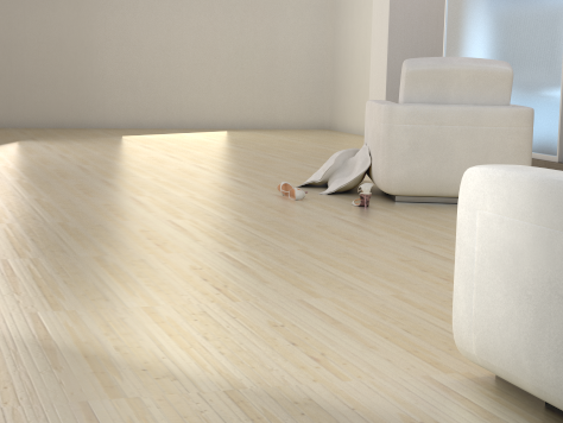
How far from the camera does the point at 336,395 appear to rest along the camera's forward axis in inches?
102

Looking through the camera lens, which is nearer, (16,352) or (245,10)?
(16,352)

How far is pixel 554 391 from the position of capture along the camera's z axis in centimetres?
236

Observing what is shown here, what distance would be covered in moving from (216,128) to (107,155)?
3783 mm

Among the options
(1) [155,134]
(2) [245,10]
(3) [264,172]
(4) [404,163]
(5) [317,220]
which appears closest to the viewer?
(5) [317,220]

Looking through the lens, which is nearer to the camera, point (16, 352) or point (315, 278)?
point (16, 352)

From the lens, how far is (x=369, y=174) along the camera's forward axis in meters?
6.59

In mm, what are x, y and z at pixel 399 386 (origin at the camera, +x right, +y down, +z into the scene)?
(297, 440, 2688)

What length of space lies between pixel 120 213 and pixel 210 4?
7087 mm

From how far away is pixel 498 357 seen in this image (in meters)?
2.56

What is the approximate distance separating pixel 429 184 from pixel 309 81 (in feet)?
22.0

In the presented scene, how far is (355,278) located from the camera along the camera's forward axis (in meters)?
4.00

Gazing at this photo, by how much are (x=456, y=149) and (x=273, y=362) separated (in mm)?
3494

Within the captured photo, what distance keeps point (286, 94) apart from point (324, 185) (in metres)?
5.86

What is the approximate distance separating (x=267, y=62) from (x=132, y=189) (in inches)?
247

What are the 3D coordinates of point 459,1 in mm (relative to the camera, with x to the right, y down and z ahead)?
(1432, -1694, 8528)

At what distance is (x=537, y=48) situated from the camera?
754cm

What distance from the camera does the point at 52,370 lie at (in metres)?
2.71

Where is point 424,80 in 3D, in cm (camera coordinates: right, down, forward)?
(83, -76, 614)

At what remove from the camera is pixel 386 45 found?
969 centimetres

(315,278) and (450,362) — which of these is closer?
(450,362)

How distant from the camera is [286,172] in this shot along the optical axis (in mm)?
7698

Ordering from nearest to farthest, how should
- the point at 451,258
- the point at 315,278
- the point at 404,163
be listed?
the point at 315,278 → the point at 451,258 → the point at 404,163
